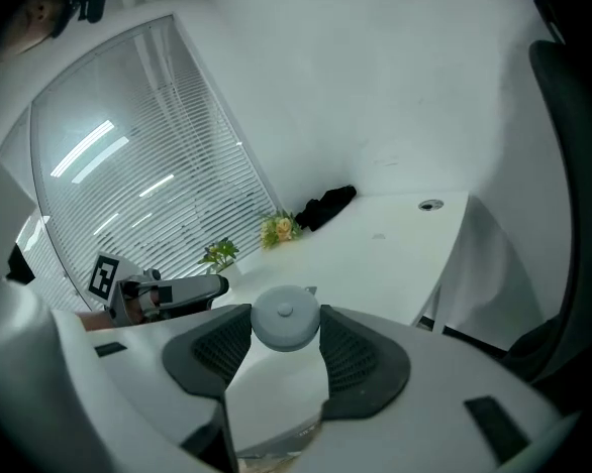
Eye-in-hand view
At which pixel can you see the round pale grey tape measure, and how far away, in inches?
column 286, row 319, 4 inches
